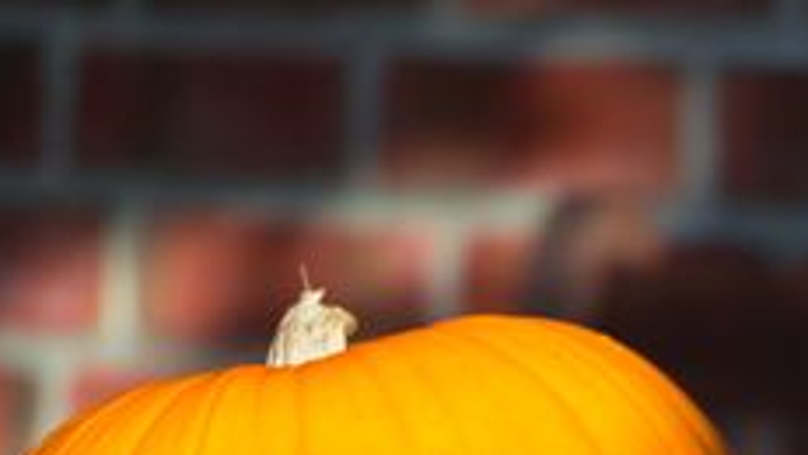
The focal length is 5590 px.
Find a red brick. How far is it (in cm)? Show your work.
Position in the image: (533, 124)
Endpoints: (386, 120), (676, 127)
Size in pixels = sqrt((676 - 386)^2 + (127 - 120)^2) = 290 px
Physical size: about 17.8 cm
Distance from the camera = focal length * physical size / size in pixels = 5590 * 17.8 / 290 = 343.1 cm
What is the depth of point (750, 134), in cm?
334.7
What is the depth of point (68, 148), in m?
3.633
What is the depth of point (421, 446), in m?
2.076
